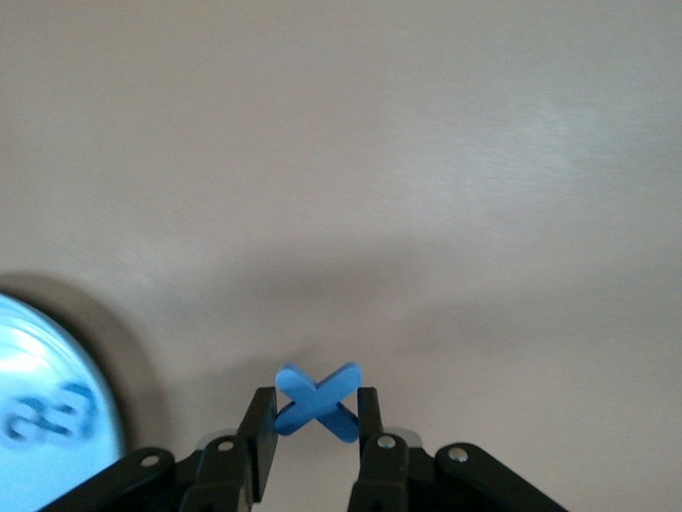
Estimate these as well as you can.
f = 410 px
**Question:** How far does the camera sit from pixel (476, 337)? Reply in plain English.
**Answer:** The camera depth at pixel (476, 337) is 9.0 in.

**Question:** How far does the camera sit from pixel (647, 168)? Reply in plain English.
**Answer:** The camera depth at pixel (647, 168) is 8.4 in.

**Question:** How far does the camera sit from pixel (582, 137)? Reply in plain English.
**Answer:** The camera depth at pixel (582, 137) is 8.5 in.

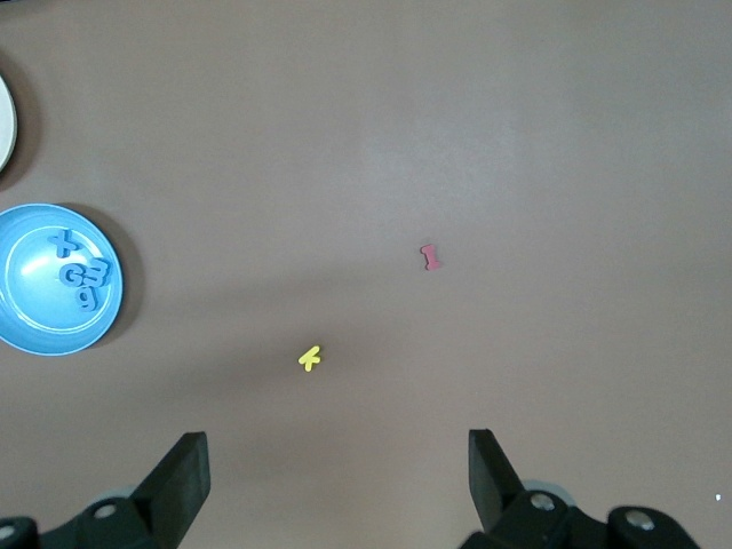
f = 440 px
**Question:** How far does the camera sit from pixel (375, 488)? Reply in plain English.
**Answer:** The camera depth at pixel (375, 488) is 24.9 in.

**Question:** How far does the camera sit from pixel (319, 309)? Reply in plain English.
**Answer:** The camera depth at pixel (319, 309) is 23.5 in.

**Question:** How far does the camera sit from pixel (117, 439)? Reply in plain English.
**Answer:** The camera depth at pixel (117, 439) is 24.5 in.

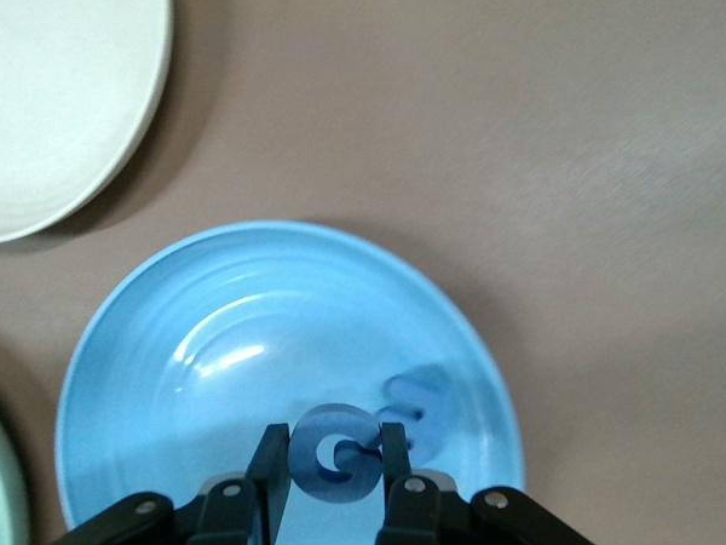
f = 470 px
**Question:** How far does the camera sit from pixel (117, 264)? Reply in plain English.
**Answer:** The camera depth at pixel (117, 264) is 9.0 in.

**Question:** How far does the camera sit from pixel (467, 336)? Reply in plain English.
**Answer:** The camera depth at pixel (467, 336) is 7.1 in.

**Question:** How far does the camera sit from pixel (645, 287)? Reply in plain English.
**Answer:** The camera depth at pixel (645, 287) is 7.4 in.

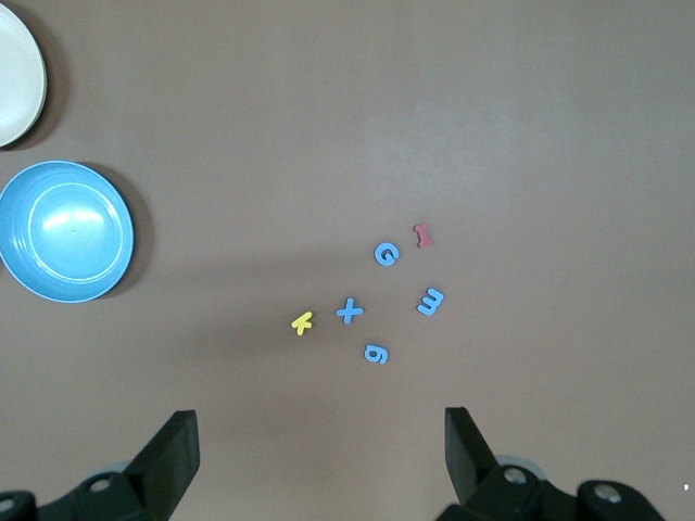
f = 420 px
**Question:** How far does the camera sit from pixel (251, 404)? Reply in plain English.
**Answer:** The camera depth at pixel (251, 404) is 24.9 in.

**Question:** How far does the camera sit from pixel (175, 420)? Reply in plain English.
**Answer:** The camera depth at pixel (175, 420) is 5.4 in.

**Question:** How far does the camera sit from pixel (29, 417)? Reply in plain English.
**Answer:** The camera depth at pixel (29, 417) is 25.7 in.

